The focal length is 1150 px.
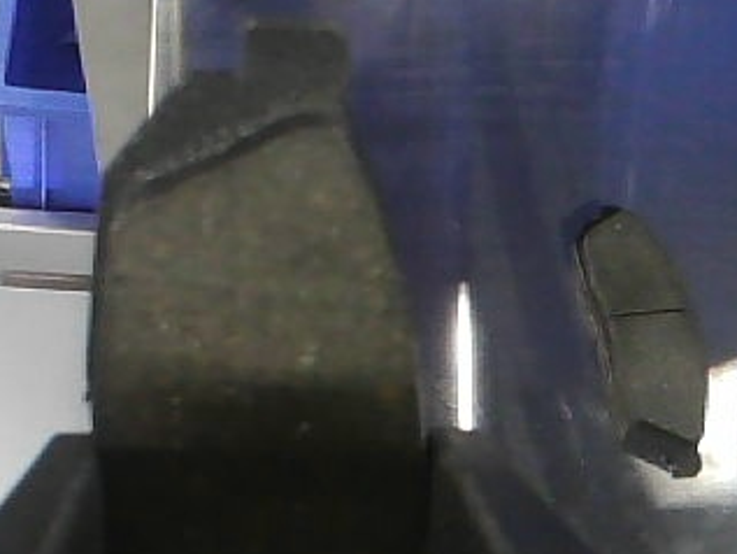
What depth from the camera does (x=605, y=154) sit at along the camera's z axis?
20.04 inches

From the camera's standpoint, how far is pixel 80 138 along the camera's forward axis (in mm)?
883

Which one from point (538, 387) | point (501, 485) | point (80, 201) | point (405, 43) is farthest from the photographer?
point (80, 201)

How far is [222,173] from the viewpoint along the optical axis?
0.116m

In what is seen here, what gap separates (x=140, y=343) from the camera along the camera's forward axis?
0.110 m

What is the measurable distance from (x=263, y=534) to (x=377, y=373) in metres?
0.020

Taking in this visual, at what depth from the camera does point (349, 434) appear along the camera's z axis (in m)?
0.112

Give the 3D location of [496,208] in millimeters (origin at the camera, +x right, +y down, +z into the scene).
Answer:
(54, -29, 488)

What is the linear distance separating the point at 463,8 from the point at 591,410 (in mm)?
211

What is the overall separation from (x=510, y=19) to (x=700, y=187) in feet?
0.394

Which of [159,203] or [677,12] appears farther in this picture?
[677,12]

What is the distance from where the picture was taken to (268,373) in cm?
11.1

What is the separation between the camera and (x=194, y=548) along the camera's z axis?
11.5cm

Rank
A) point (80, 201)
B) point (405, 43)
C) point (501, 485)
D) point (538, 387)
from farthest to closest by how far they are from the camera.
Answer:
point (80, 201) → point (405, 43) → point (538, 387) → point (501, 485)

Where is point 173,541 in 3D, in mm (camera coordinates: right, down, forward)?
(-20, 26, 114)

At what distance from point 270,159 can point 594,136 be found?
0.415 meters

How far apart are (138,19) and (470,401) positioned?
33.8cm

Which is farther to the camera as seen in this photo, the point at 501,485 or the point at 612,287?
the point at 612,287

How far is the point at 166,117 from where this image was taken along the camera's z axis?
0.416ft

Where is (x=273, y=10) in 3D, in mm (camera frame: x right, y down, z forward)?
(-45, -127, 534)

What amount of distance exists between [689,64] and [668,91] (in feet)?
0.071

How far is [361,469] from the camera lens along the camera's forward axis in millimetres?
113

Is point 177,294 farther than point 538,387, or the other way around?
point 538,387
